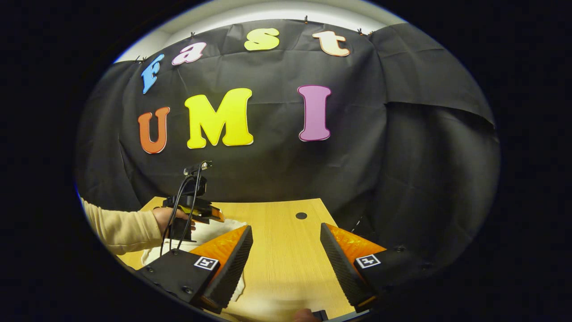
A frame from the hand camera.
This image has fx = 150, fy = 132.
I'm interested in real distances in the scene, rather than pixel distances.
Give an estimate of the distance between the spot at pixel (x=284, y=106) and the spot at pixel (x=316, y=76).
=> Around 0.258 m.
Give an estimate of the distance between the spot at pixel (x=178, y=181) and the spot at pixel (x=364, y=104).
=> Around 1.176 m.
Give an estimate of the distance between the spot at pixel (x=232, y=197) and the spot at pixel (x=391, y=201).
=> Around 0.901 m.
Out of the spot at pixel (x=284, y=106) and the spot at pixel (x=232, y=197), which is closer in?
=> The spot at pixel (x=284, y=106).
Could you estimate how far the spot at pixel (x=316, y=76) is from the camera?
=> Around 0.585 m.
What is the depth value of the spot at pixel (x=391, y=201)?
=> Around 0.612 m.
